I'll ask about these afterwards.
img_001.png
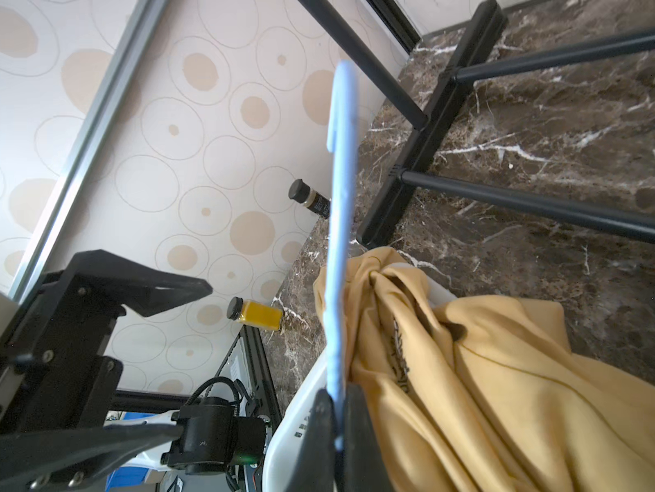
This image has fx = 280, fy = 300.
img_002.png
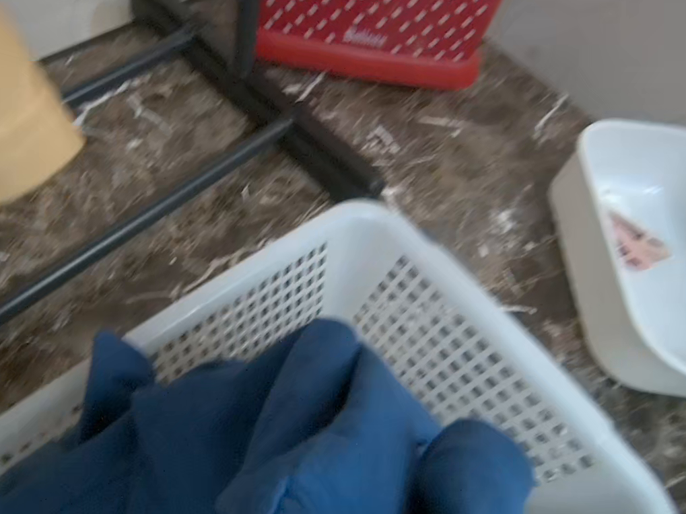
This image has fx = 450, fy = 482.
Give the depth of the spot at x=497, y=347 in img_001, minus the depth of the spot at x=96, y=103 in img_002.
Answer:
-331 mm
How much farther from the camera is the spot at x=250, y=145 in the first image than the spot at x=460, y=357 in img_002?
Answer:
271 mm
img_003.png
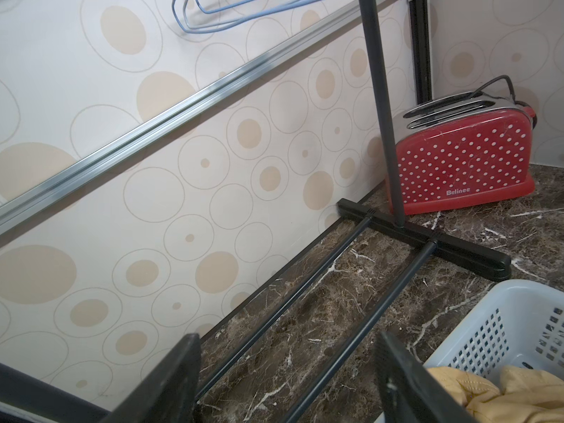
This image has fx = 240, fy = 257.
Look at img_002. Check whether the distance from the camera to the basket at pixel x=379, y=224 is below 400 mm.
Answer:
yes
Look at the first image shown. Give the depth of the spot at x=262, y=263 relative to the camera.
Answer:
708 mm
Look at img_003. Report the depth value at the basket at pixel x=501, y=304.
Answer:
291 mm
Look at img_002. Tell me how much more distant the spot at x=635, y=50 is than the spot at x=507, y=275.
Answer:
160 mm
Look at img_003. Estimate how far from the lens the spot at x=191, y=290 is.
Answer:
563 mm
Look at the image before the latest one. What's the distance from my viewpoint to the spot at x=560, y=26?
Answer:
672 mm
